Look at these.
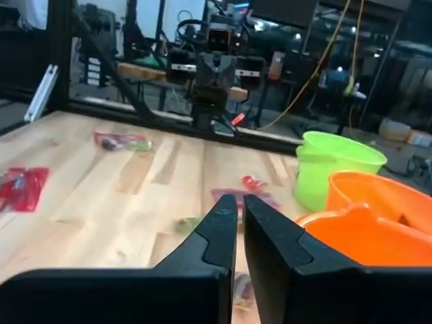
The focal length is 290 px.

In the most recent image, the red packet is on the left.
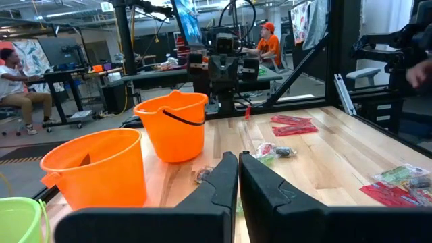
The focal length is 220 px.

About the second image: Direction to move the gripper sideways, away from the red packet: left.
